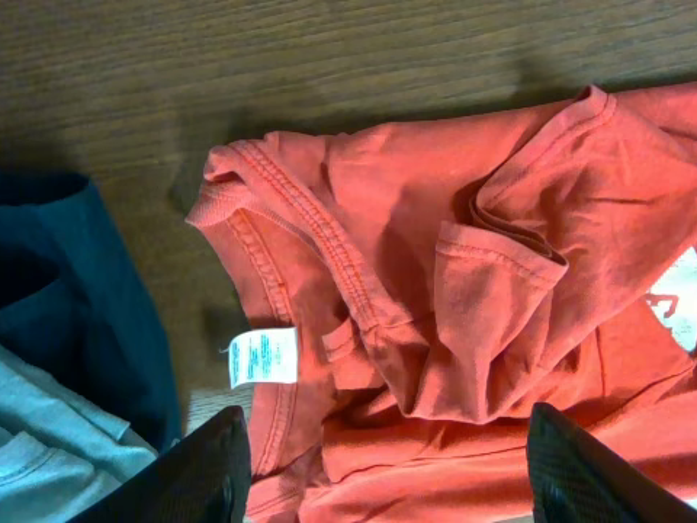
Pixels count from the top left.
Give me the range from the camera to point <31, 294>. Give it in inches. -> 9.1 inches, roughly.
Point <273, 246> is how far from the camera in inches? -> Maybe 9.5 inches.
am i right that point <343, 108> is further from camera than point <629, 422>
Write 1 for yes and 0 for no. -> 0
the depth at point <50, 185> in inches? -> Roughly 9.0 inches.
